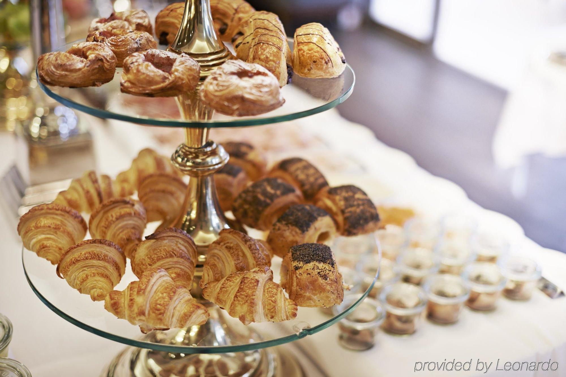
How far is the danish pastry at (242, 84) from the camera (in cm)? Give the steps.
Opposite edges: (199, 92), (281, 92)
Real size ≈ 9.6 cm
Size in pixels = 281 - 199 = 82 px
Focal length ≈ 560 px
Depth = focal length * real size / size in pixels = 560 * 9.6 / 82 = 65.6 cm
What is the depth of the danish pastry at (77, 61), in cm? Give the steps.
Opposite edges: (37, 68), (116, 61)
Real size ≈ 10.0 cm
Size in pixels = sqrt((116 - 37)^2 + (68 - 61)^2) = 79 px
Depth = focal length * real size / size in pixels = 560 * 10.0 / 79 = 70.9 cm
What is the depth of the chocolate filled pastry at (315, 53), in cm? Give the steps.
Opposite edges: (318, 23), (318, 78)
Real size ≈ 7.8 cm
Size in pixels = 78 - 23 = 55 px
Depth = focal length * real size / size in pixels = 560 * 7.8 / 55 = 79.4 cm
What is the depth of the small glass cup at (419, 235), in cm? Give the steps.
Opposite edges: (405, 230), (439, 230)
Real size ≈ 6.8 cm
Size in pixels = 439 - 405 = 34 px
Depth = focal length * real size / size in pixels = 560 * 6.8 / 34 = 112.0 cm
